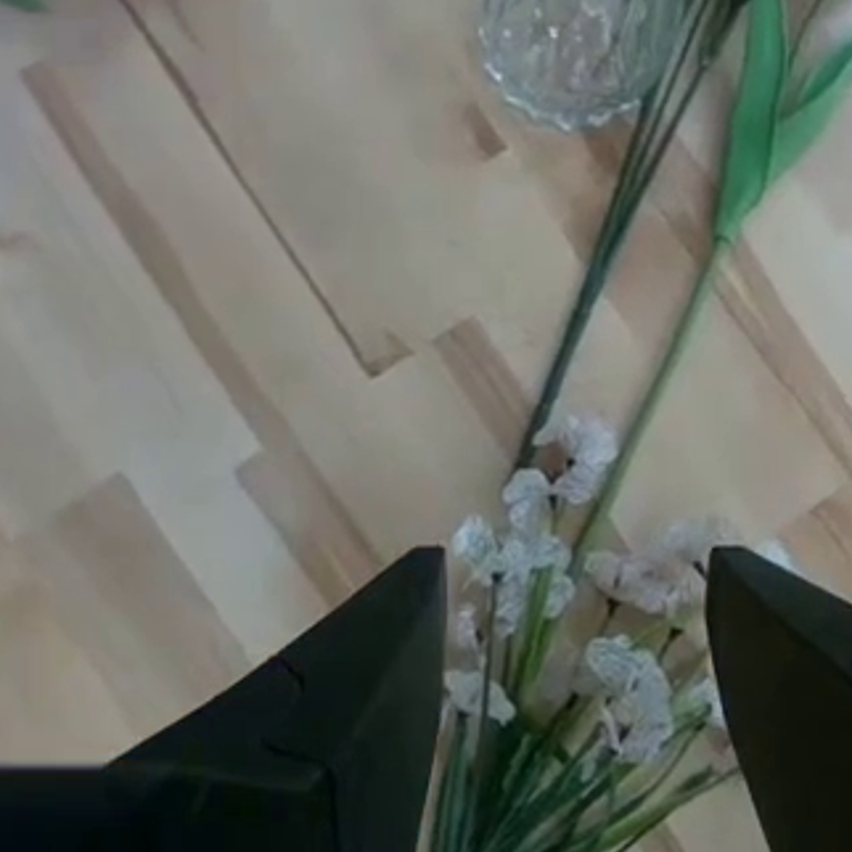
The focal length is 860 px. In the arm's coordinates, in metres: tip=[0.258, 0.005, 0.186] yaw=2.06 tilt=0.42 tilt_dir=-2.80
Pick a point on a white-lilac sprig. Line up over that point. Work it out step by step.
White-lilac sprig: pixel (562, 586)
Where the gripper would land: (512, 526)
Gap right in the image ~ 0.016 m
Gap up in the image ~ -0.020 m
Image right, in the arm's axes = (cos(yaw), sin(yaw)) = (cos(2.06), sin(2.06)) = (-0.470, 0.883)
Image up, in the arm's axes = (-sin(yaw), cos(yaw)) = (-0.883, -0.470)
Move = gap right * image right + gap up * image up = 0.016 * (-0.470, 0.883) + (-0.020) * (-0.883, -0.470) = (0.010, 0.024) m
Goal = tip + move = (0.258, 0.005) + (0.010, 0.024) = (0.268, 0.029) m
Distance to move = sqrt(0.010**2 + 0.024**2) = 0.026 m
Already lined up (within 0.02 m)? 0.026 >= 0.02, so no
